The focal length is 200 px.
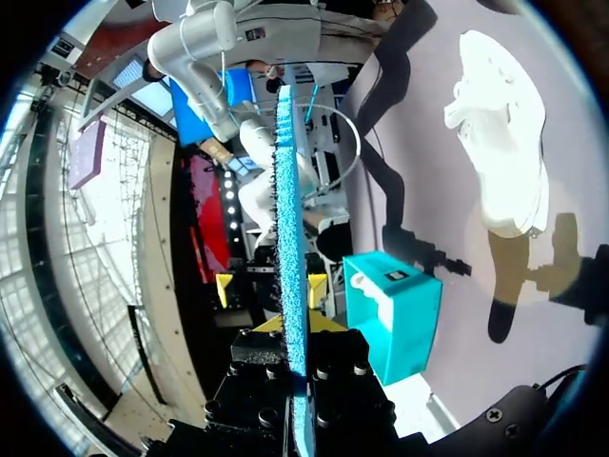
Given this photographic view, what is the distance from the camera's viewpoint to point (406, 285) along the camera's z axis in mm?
405

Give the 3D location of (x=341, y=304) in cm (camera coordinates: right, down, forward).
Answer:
(71.7, 132.3, 354.1)

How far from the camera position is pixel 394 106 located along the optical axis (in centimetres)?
41.2

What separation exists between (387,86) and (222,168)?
6.162 metres

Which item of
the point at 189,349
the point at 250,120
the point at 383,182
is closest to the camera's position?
the point at 250,120

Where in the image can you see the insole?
(287, 210)

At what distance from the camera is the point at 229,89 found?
3.867 feet

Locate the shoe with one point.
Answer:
[500,143]

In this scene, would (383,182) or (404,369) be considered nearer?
(404,369)

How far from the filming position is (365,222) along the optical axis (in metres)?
0.796

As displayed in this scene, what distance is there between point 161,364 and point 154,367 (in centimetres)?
27.6

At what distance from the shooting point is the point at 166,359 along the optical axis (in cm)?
411.5

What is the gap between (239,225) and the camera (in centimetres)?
598.5

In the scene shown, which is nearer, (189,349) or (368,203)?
(368,203)

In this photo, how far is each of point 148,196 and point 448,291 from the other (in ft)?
20.561

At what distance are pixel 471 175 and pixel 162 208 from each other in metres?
6.242

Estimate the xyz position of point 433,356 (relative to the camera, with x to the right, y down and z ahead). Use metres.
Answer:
(0.352, 0.332, 0.380)

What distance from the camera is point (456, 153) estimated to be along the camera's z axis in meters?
0.270

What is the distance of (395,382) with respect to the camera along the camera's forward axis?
395 millimetres
